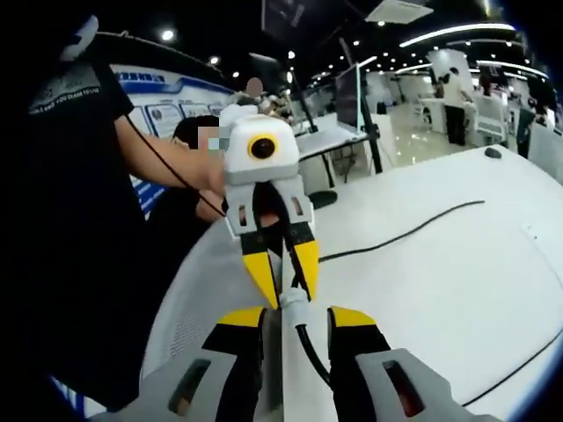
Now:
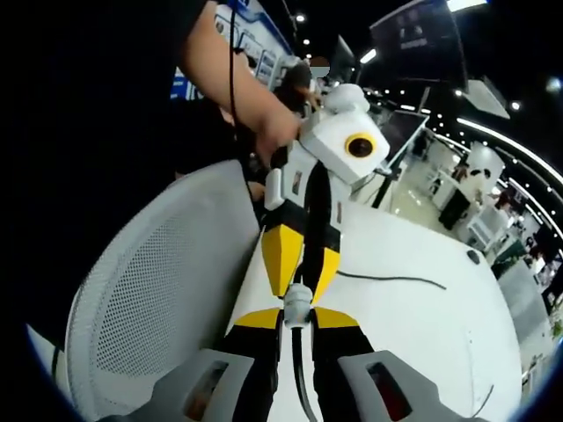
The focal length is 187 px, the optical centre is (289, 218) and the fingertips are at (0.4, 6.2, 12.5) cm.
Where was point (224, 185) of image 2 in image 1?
[224, 240]
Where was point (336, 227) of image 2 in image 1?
[299, 220]
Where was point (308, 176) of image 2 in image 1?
[251, 201]
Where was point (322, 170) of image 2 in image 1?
[265, 185]
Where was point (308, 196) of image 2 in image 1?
[258, 217]
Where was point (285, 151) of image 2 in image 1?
[225, 199]
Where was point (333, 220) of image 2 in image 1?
[293, 216]
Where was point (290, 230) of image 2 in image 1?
[253, 255]
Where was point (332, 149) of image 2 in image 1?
[249, 168]
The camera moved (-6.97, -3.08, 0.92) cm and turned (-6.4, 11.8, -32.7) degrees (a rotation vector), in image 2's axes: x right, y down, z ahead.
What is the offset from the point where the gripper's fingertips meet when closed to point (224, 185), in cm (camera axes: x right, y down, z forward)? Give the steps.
Match in image 1: (224, 240)
Lens distortion: small
With the camera's turn undone = (224, 240) rotated by (6.4, -11.8, 32.7) degrees = (183, 167)
Parallax in x = 183 - 224 = -41 px
Pixels from centre = 183 - 289 = -106 px
Depth = (focal length · move right - pixels from centre · move ahead) / parallax = (187 · (-6.97) - (-106) · 0.92) / (-41) = (-1303.39 - (-97.52)) / (-41) = -1205.87 / (-41) = 29.4 cm
Right of the camera ≈ -10.8 cm
Down from the camera ≈ -5.4 cm
Offset = (right, down, depth) - fingertips = (-10.8, -5.4, 29.4) - (0.4, 6.2, 12.5) = (-11.2, -11.6, 16.9) cm
Between the fingers? no
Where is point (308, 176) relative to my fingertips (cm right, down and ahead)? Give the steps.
Match in image 1: (251, 201)
Lens distortion: small
With the camera's turn undone = (251, 201) rotated by (6.4, -11.8, 32.7) degrees = (232, 148)
Parallax in x = 232 - 308 = -76 px
Pixels from centre = 232 - 289 = -57 px
Depth = (focal length · move right - pixels from centre · move ahead) / parallax = (187 · (-6.97) - (-57) · 0.92) / (-76) = (-1303.39 - (-52.44)) / (-76) = -1250.95 / (-76) = 16.5 cm
Right of the camera = (x - centre x) · depth / focal length = (308 - 289) · 16.5 / 187 = 1.7 cm
Down from the camera = (y - centre y) · depth / focal length = (176 - 218) · 16.5 / 187 = -3.7 cm
Offset = (right, down, depth) - fingertips = (1.7, -3.7, 16.5) - (0.4, 6.2, 12.5) = (1.3, -9.9, 4.0) cm
Between the fingers? no
